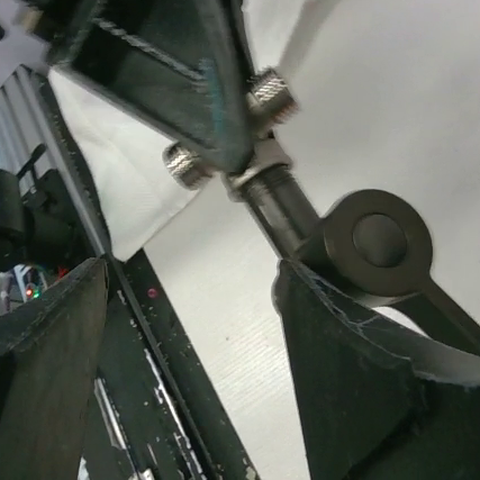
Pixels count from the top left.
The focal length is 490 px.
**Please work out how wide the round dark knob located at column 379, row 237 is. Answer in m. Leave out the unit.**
0.015

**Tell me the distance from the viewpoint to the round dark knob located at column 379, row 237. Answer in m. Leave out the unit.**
0.132

